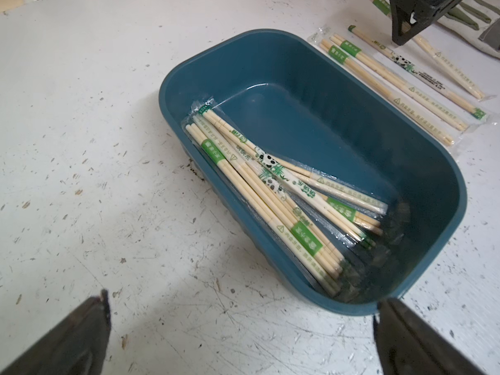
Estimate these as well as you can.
Along the tool axis, the dark teal plastic tray at column 274, row 81 sits beyond the tool tip by 10.8 inches.
The side of the gripper that the dark teal plastic tray at column 274, row 81 is on is the right.
